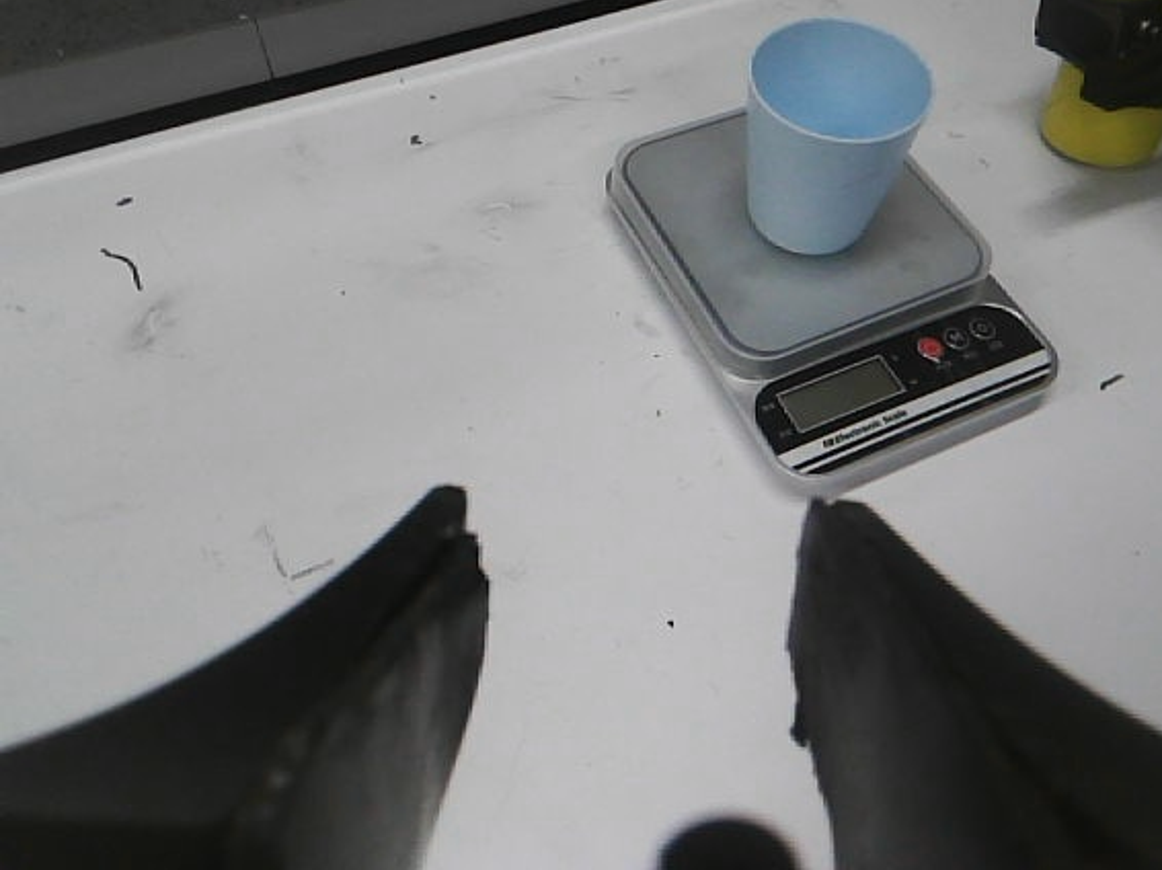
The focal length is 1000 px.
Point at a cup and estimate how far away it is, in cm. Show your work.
Location: (836, 85)
Edge pixels: (839, 19), (839, 251)
Span in pixels = 251 - 19 = 232 px
Actual span: about 10.0 cm
Distance from the camera = focal length * actual span / span in pixels = 1000 * 10.0 / 232 = 43.1 cm
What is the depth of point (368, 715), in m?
0.080
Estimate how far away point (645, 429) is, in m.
0.444
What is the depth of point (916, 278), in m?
0.459
